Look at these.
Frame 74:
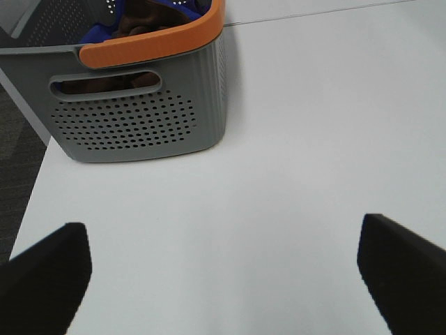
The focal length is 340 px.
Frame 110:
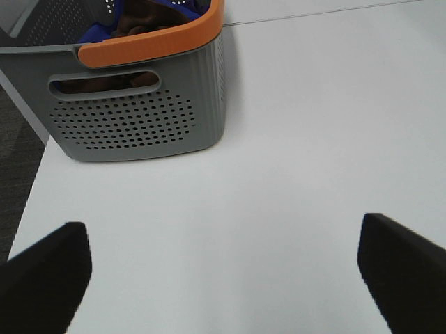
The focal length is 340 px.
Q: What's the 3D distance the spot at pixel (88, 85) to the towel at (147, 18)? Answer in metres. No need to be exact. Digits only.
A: 0.20
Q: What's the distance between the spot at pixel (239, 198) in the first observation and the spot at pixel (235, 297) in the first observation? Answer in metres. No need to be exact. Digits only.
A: 0.12
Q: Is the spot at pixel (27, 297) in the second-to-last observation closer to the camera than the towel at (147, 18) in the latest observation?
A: Yes.
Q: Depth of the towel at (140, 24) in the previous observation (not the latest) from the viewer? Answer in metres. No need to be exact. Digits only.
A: 0.54
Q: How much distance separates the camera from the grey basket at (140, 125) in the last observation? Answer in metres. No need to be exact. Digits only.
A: 0.42
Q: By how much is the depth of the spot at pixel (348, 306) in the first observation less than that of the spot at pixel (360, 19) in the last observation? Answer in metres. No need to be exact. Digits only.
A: 0.34
